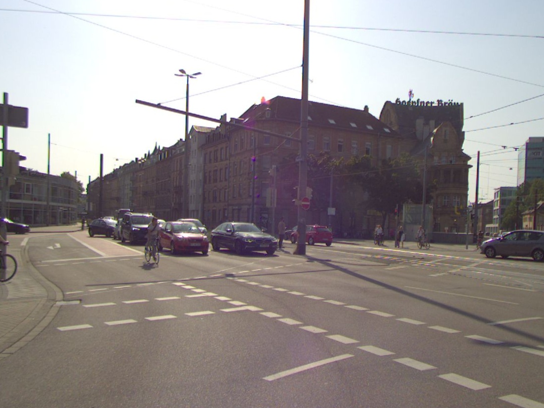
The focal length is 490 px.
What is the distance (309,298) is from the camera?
33.2ft

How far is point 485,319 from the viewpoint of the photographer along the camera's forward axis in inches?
323

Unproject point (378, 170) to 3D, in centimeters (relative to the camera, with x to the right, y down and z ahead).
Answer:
(1417, -427, 6666)

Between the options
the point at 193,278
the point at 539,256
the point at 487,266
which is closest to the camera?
the point at 193,278

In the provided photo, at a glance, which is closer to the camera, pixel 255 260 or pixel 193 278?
pixel 193 278

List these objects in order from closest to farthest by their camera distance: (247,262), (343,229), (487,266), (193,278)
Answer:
(193,278), (247,262), (487,266), (343,229)

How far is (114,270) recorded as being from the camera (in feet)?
50.8

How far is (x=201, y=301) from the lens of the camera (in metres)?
9.61

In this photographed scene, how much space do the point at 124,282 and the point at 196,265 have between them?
4.78 meters

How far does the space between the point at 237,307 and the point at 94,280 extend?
5.63 metres

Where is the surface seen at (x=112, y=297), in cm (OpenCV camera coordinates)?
(-329, 185, 998)

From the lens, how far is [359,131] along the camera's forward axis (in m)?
75.8

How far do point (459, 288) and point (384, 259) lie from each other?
418 inches

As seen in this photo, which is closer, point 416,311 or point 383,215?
point 416,311

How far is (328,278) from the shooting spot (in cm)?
1401

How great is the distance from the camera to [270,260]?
1954 centimetres

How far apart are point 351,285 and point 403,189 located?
185 ft

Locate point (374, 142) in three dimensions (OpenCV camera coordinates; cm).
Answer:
(1586, -910, 7722)

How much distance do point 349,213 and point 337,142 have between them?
33.7 ft

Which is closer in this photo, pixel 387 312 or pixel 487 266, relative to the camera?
pixel 387 312

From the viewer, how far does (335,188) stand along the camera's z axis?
206ft

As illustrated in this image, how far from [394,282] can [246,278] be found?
4.04 metres

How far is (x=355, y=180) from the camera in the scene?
75.6 metres
